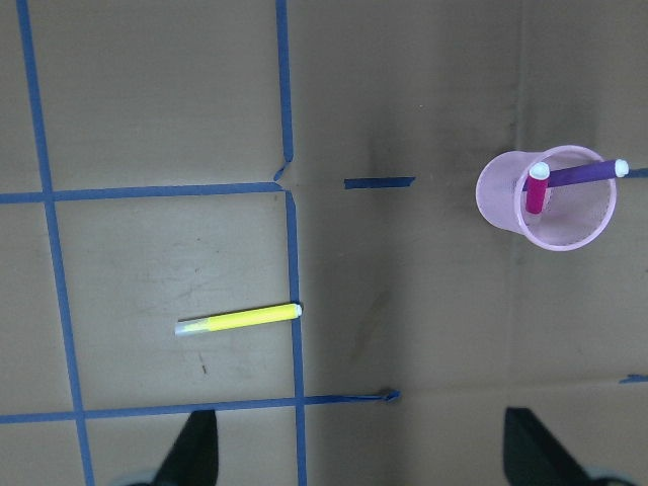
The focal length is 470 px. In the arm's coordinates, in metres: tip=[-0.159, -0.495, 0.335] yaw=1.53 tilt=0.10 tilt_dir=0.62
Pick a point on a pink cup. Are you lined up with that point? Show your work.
Pink cup: at (579, 210)
Spot straight below the gripper: (318, 241)
Gap right in the image ≈ 0.243 m
Gap up in the image ≈ 0.035 m
Image right, in the arm's axes = (cos(yaw), sin(yaw)) = (cos(1.53), sin(1.53)) = (0.041, 0.999)
Image up, in the arm's axes = (-sin(yaw), cos(yaw)) = (-0.999, 0.041)
Move = gap right · image right + gap up · image up = 0.243 · (0.041, 0.999) + 0.035 · (-0.999, 0.041) = (-0.025, 0.244) m
Goal = tip + move = (-0.159, -0.495) + (-0.025, 0.244) = (-0.184, -0.251) m
Length of the move = √((-0.025)² + 0.244²) = 0.245 m
Lined up (within 0.02 m)? 0.245 ≥ 0.02, so no
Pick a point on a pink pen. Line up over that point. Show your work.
Pink pen: at (539, 172)
Spot straight below the gripper: (318, 241)
Gap right in the image ≈ 0.173 m
Gap up in the image ≈ 0.072 m
Image right, in the arm's axes = (cos(yaw), sin(yaw)) = (cos(1.53), sin(1.53)) = (0.041, 0.999)
Image up, in the arm's axes = (-sin(yaw), cos(yaw)) = (-0.999, 0.041)
Move = gap right · image right + gap up · image up = 0.173 · (0.041, 0.999) + 0.072 · (-0.999, 0.041) = (-0.065, 0.176) m
Goal = tip + move = (-0.159, -0.495) + (-0.065, 0.176) = (-0.224, -0.319) m
Length of the move = √((-0.065)² + 0.176²) = 0.188 m
Lined up to begin with (within 0.02 m)? 0.188 ≥ 0.02, so no
